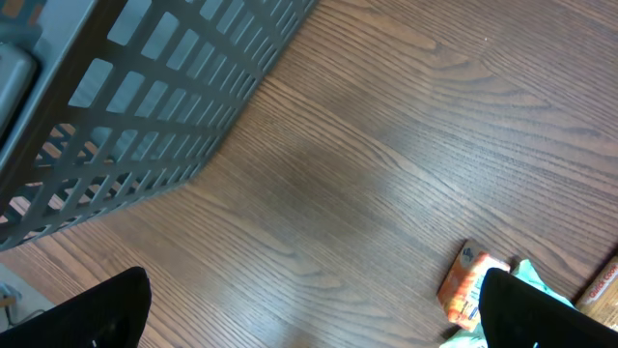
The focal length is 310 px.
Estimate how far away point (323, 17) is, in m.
0.36
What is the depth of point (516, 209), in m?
0.33
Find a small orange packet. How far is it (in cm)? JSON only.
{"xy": [460, 289], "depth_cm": 29.8}
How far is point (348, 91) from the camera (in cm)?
35.6
